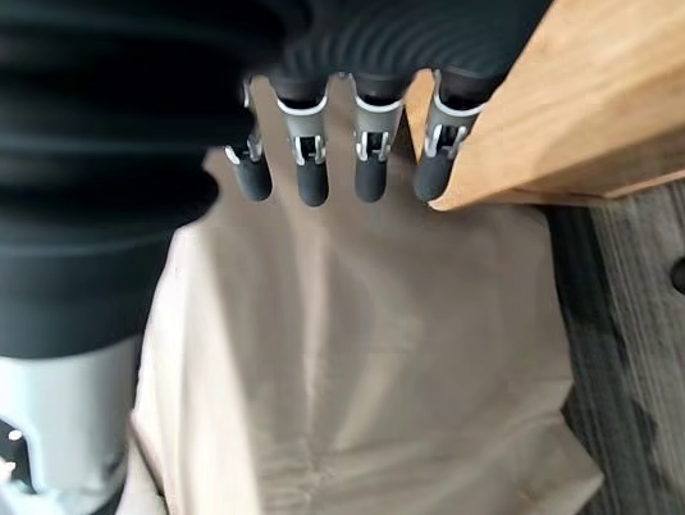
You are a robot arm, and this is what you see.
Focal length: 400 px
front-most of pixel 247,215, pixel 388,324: pixel 247,215
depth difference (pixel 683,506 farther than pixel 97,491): 48 centimeters
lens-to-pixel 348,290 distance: 34 centimeters
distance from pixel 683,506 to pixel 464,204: 58 centimeters
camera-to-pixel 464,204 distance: 35 centimeters
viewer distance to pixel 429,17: 7 centimeters
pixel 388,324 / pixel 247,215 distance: 15 centimeters
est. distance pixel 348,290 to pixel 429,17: 28 centimeters
